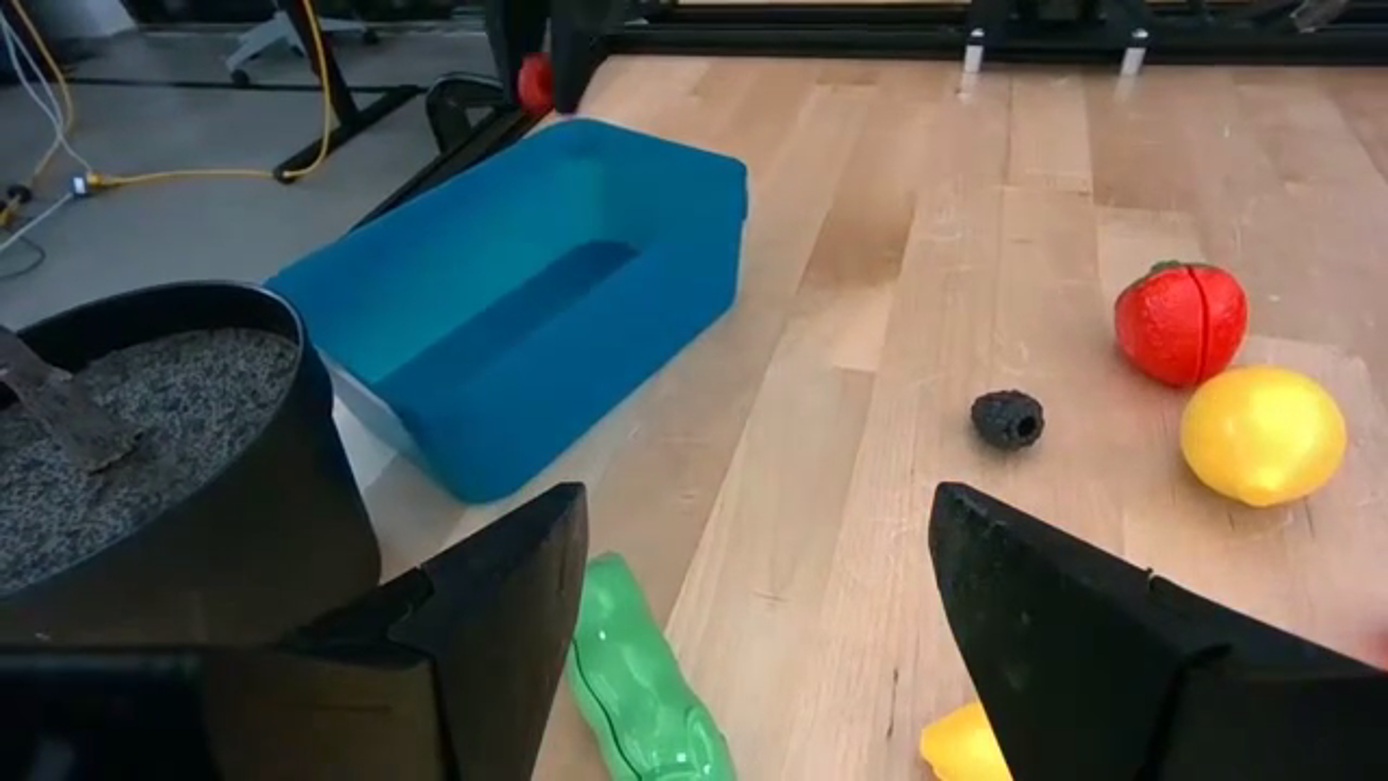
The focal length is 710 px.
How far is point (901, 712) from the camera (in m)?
0.203
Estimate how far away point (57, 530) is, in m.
0.179
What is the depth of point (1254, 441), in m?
0.219
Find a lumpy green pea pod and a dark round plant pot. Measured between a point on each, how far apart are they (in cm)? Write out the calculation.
Lumpy green pea pod: pixel (647, 717), depth ~ 18.2 cm
Dark round plant pot: pixel (256, 554), depth ~ 18.8 cm
Difference across the image ~ 11.3 cm
Depth difference = 18.8 - 18.2 = 0.6 cm
Straight-line distance = sqrt(difference across the image**2 + depth difference**2) = sqrt(11.3**2 + 0.6**2) = 11.3 cm
